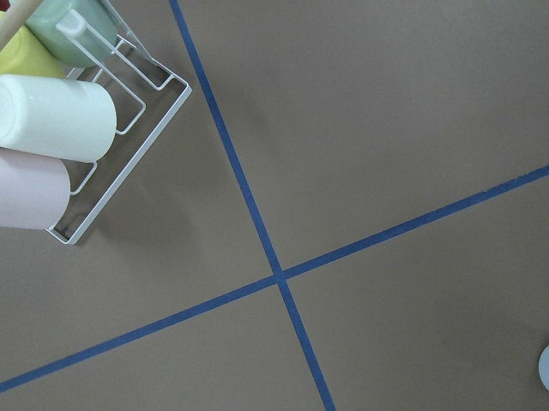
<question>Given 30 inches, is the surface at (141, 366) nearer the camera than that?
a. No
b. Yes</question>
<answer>b. Yes</answer>
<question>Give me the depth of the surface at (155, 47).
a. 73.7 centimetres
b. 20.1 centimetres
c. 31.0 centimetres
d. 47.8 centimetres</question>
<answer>d. 47.8 centimetres</answer>
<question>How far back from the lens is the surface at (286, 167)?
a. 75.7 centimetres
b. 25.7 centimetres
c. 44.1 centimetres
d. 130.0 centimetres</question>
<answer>c. 44.1 centimetres</answer>
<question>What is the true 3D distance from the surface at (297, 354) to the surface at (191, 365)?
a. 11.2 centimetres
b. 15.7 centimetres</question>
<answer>a. 11.2 centimetres</answer>
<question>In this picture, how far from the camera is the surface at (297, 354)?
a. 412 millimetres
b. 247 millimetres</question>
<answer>a. 412 millimetres</answer>
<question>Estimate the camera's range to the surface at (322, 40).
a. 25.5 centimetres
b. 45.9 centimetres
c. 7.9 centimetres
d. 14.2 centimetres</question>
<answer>b. 45.9 centimetres</answer>
